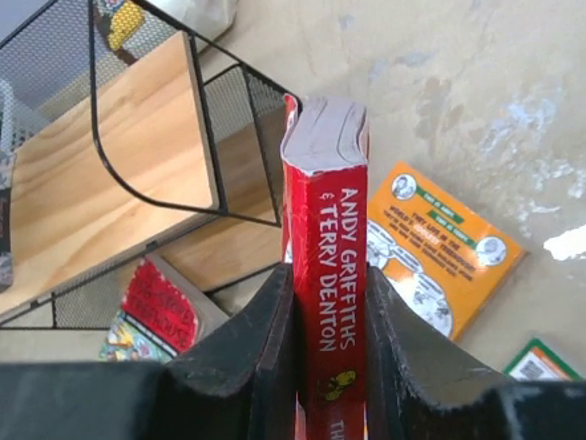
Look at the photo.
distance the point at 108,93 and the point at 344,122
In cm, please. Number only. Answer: 36.7
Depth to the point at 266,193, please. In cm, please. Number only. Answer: 53.2
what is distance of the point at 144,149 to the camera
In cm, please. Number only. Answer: 41.1
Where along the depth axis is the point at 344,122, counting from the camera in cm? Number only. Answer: 13.3
